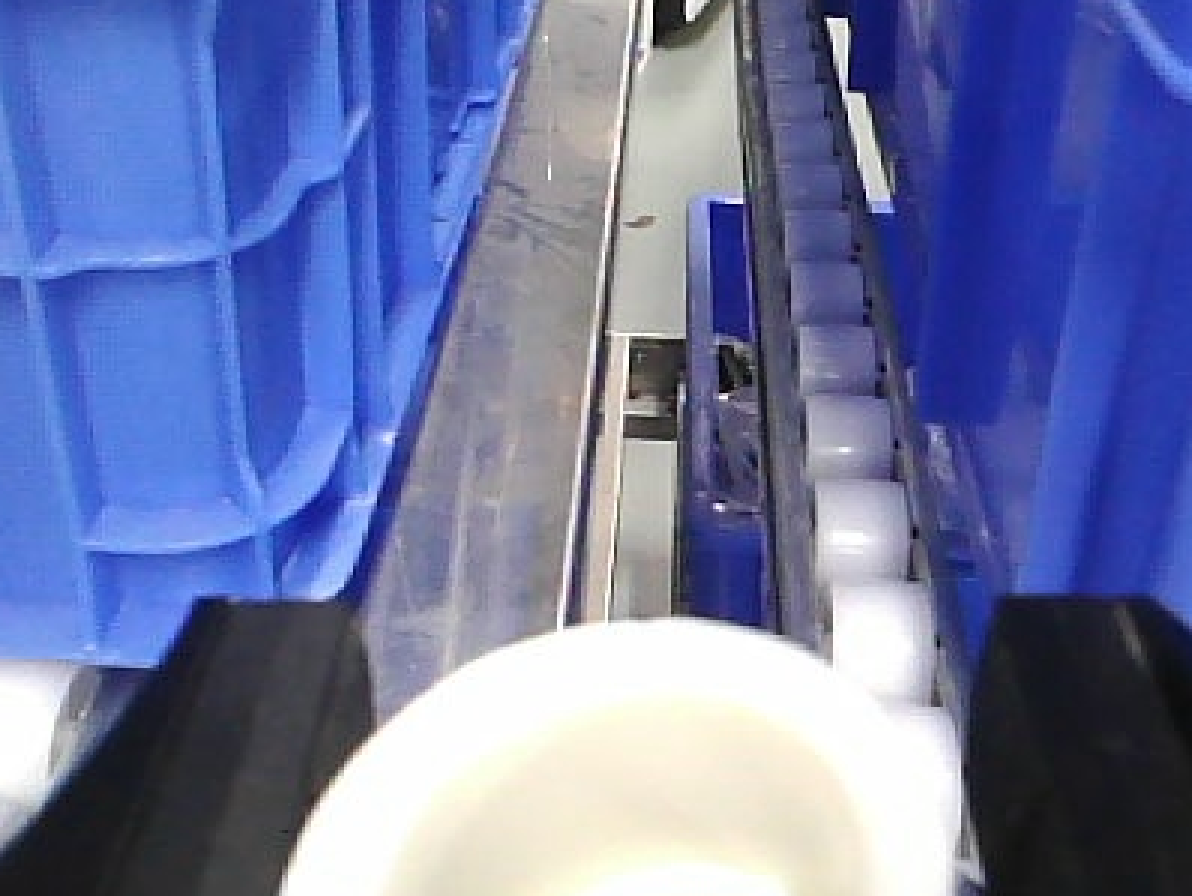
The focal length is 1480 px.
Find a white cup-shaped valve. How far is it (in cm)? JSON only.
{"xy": [624, 861], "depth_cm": 9.4}
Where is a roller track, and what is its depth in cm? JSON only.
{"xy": [840, 436], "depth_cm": 35.7}
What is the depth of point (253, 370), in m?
0.257
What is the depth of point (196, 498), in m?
0.264
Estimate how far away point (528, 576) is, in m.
0.312
